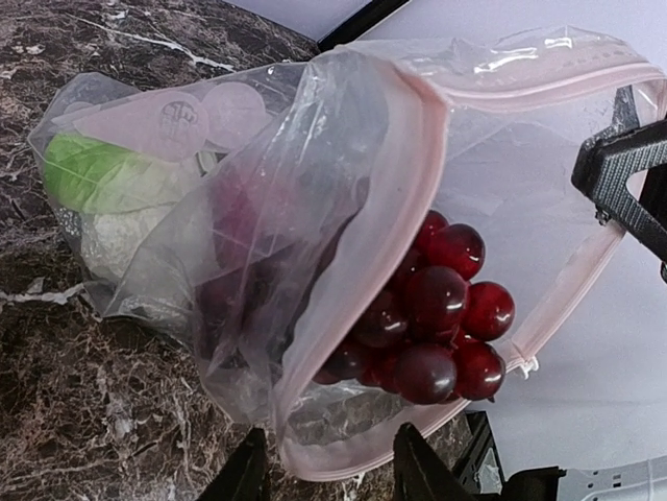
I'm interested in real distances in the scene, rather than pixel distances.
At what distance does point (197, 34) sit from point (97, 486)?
0.425m

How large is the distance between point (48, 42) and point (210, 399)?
1.024 feet

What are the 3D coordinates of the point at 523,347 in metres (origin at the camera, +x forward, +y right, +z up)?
(0.145, 0.093, -0.044)

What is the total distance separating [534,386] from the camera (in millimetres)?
479

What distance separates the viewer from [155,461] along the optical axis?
0.174m

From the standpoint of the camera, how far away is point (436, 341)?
0.353ft

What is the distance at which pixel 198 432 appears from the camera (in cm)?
20.3

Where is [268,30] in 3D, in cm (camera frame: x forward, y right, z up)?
(45.5, -8.3, 32.5)

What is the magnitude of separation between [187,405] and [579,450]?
60.8 cm

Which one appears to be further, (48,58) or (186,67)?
(186,67)

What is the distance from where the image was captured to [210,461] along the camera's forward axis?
0.199 m

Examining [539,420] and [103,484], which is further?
[539,420]

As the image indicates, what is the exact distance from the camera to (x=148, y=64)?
0.900 ft

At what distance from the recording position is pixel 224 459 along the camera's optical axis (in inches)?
8.15

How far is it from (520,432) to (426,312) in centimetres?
57.3

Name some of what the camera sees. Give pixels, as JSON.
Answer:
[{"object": "bag", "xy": [313, 209]}, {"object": "zipper", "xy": [552, 88]}]

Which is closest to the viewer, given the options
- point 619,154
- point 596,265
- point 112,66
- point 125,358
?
point 619,154

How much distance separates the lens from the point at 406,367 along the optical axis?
102 millimetres
